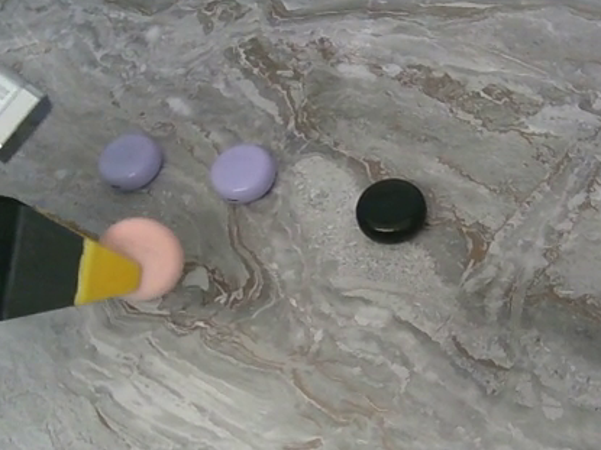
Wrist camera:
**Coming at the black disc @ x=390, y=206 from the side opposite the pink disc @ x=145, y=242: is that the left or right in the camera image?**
right

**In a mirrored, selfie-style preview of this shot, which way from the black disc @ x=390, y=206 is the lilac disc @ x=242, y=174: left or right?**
right

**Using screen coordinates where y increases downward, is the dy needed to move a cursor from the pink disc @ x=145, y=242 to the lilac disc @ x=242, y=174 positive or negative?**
negative

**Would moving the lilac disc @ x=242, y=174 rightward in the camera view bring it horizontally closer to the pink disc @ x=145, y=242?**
no

